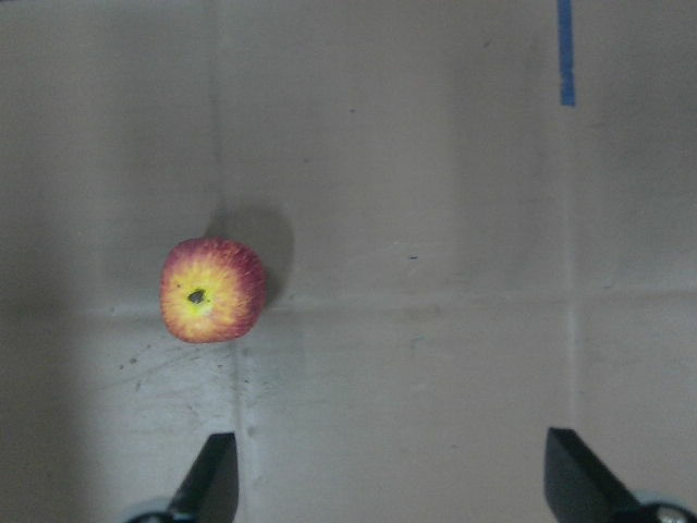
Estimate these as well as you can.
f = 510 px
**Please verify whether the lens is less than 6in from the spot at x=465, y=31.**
No

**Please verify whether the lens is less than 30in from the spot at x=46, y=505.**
Yes

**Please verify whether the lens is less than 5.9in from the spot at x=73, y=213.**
No

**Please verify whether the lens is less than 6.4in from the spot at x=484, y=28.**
No

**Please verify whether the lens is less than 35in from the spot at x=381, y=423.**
Yes

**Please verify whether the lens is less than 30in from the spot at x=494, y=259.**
Yes

